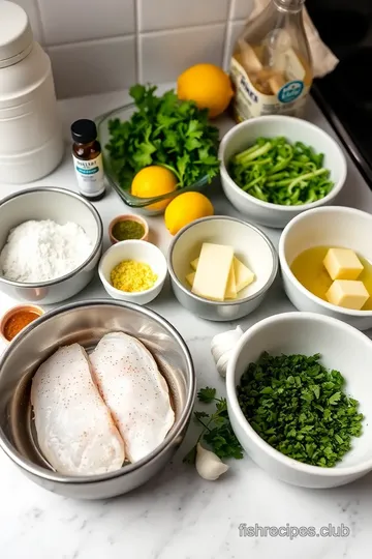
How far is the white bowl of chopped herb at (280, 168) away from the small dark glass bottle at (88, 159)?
Around 24.8 centimeters, point to point.

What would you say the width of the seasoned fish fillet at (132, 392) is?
6.8 centimeters, roughly.

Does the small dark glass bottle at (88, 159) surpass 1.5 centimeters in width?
yes

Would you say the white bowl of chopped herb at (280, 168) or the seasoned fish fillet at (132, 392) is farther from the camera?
It would be the white bowl of chopped herb.

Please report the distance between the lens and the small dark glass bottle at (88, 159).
Depth: 114.2 centimeters.

